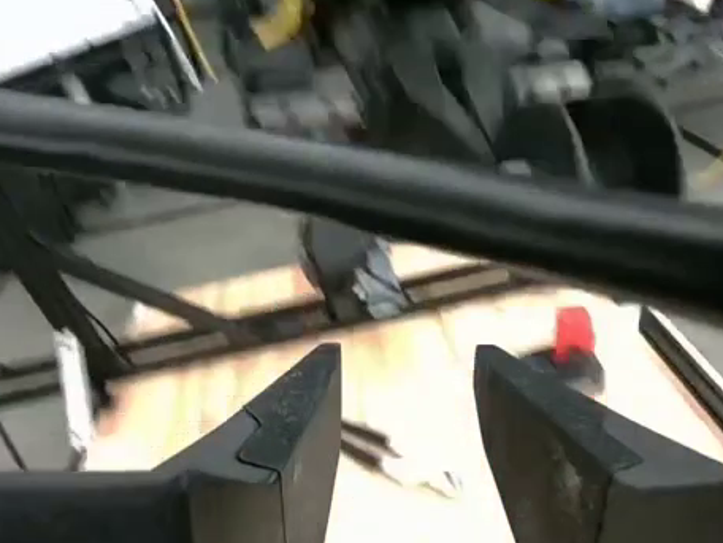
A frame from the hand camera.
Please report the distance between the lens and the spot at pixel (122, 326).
0.839 m
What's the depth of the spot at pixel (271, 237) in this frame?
2.496 m
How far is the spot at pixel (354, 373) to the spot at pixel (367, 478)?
0.154 m
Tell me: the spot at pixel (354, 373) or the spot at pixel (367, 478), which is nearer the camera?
The spot at pixel (367, 478)
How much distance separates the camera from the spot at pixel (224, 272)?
2.319 m
